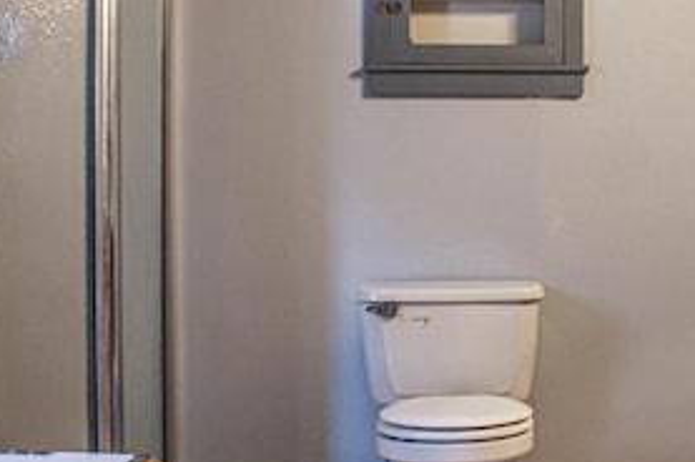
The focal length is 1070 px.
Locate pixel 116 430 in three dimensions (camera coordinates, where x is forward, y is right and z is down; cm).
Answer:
(258, -53, 46)

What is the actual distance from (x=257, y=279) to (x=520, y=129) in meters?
0.81

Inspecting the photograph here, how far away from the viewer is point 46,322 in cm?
251

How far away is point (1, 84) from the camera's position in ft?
7.90

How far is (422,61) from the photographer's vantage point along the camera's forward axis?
2.79 m

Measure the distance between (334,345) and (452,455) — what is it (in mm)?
637

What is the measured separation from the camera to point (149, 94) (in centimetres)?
275

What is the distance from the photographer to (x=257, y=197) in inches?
114

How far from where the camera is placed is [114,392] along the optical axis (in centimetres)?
257

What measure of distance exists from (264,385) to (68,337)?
1.96 feet

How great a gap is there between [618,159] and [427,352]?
2.40 feet

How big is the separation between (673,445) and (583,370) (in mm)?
313

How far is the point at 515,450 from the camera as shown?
2399mm

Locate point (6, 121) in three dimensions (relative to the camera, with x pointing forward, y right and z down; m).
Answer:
(2.43, -0.76, -0.25)

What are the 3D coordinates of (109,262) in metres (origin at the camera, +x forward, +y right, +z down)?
(2.53, -0.55, 0.07)

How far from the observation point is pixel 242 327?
9.57ft

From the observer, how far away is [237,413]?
293cm

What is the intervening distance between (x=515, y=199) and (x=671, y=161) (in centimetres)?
43
